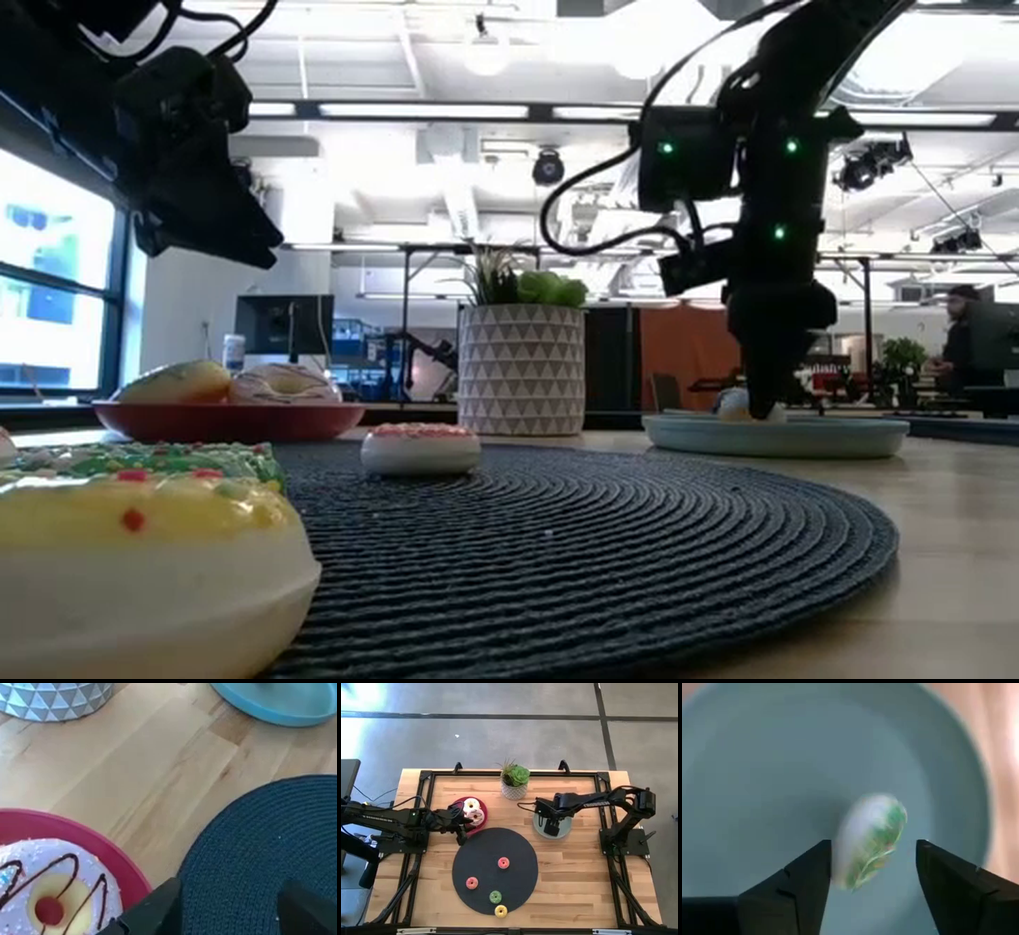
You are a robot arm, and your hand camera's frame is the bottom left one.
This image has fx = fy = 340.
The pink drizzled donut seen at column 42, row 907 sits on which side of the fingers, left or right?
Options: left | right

left

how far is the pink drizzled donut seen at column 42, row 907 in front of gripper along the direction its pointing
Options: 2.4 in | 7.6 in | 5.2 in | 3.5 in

2.4 in

